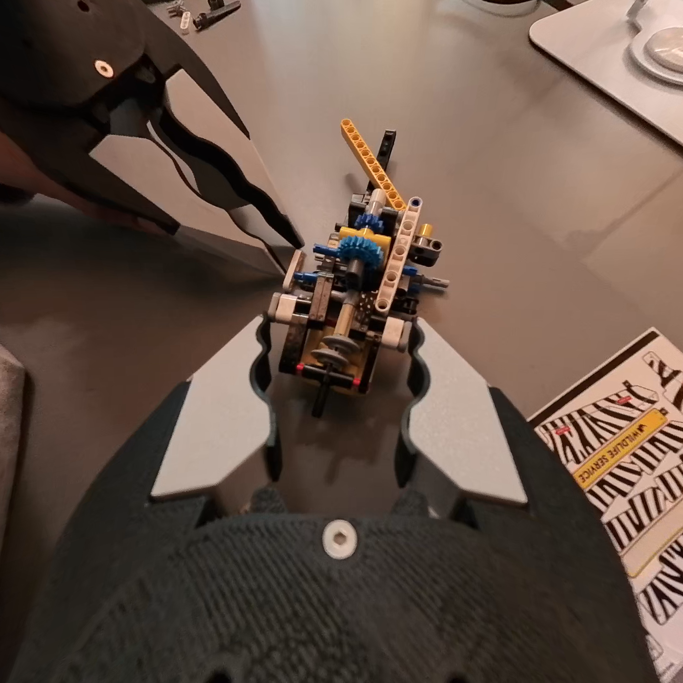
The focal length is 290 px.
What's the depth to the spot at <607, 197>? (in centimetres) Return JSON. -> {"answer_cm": 20.8}
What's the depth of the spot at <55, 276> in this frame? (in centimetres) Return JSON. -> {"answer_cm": 19.7}
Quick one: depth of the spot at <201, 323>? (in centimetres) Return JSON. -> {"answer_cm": 18.2}
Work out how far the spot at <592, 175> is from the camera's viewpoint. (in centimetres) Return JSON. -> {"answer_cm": 21.5}
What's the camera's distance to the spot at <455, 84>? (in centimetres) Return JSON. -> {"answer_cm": 25.7}
